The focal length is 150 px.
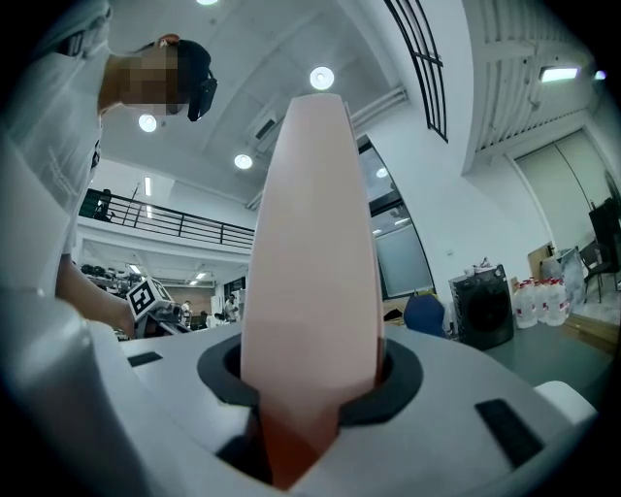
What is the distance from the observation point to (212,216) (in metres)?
4.298

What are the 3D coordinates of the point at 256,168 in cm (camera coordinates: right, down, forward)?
(-204.1, -277.0, 498.1)

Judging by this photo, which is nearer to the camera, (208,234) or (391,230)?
(391,230)

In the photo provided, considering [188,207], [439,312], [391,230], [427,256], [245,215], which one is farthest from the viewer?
[245,215]

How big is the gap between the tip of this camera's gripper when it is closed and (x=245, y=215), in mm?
5840

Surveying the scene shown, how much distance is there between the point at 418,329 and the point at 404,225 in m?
2.019

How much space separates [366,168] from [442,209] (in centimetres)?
209.6

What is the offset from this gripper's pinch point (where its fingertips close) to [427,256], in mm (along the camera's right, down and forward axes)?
(1949, 190, 1963)

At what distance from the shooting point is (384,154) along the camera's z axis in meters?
2.796

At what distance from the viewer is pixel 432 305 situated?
1.204 m

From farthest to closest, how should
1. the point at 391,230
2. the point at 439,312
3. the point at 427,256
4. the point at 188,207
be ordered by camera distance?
the point at 188,207, the point at 391,230, the point at 427,256, the point at 439,312

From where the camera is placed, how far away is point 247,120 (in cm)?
342.8

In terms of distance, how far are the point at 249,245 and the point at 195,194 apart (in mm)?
2583

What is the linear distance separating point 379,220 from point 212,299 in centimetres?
885.3

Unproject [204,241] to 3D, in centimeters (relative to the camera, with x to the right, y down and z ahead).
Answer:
(-298.2, -2.8, 356.9)

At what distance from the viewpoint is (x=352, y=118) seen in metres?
2.969

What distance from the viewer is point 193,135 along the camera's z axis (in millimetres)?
3228

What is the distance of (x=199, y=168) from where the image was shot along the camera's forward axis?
403.2cm

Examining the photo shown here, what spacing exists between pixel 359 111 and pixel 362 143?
847mm

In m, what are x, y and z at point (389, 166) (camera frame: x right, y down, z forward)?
(1.669, -1.613, 2.703)

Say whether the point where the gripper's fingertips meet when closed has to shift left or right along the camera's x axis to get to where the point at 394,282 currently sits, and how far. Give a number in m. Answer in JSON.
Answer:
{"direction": "right", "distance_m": 1.628}

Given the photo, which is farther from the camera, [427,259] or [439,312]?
[427,259]

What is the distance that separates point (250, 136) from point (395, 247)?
511.6 cm

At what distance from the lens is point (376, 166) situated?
317.4 cm

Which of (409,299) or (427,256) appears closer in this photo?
(409,299)

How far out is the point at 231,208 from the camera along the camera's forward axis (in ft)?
16.260

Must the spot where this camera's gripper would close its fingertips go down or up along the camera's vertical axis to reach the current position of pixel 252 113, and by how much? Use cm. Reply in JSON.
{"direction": "up", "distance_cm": 380.8}
